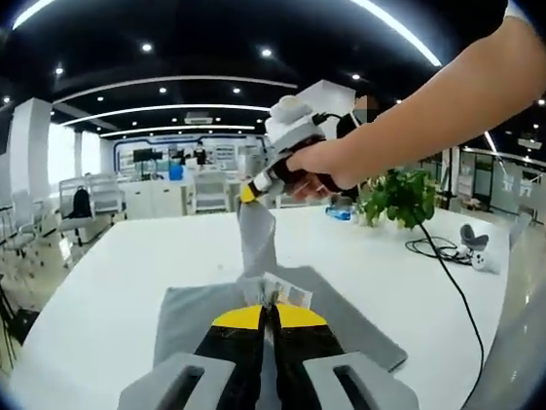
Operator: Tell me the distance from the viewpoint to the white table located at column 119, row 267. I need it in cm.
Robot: 46.0 cm.
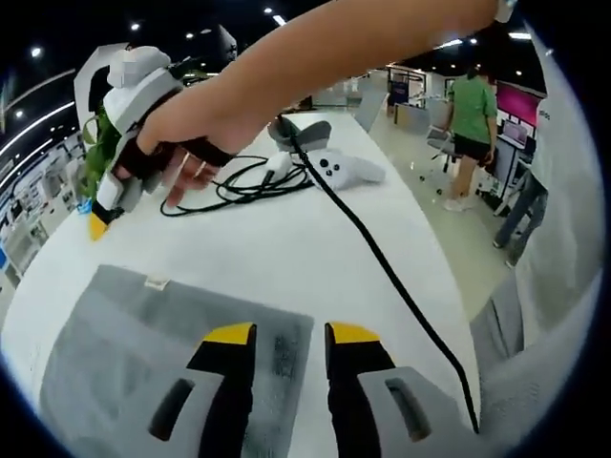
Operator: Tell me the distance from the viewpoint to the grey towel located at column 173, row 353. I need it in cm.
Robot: 13.2 cm.
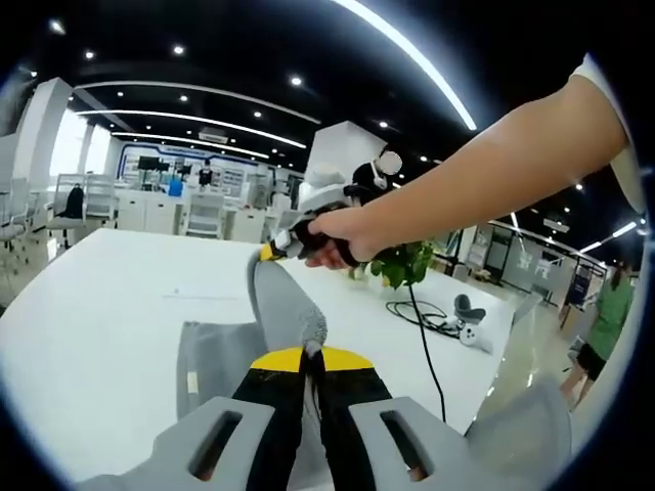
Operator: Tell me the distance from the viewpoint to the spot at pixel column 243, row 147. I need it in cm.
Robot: 560.1 cm.
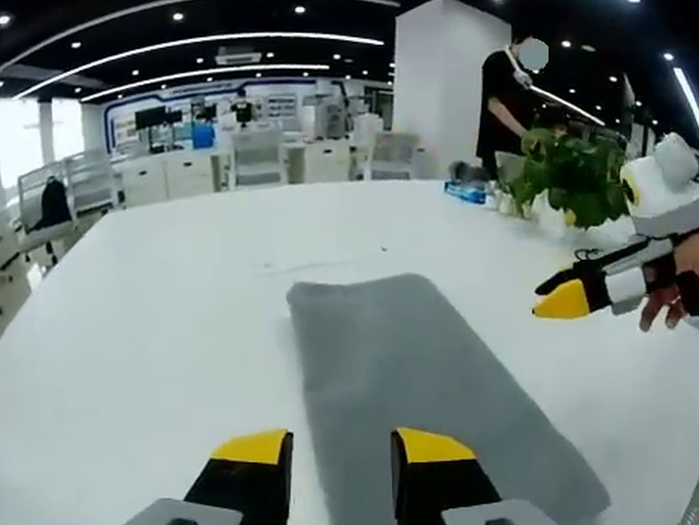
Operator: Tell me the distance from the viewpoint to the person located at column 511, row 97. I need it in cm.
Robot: 149.7 cm.
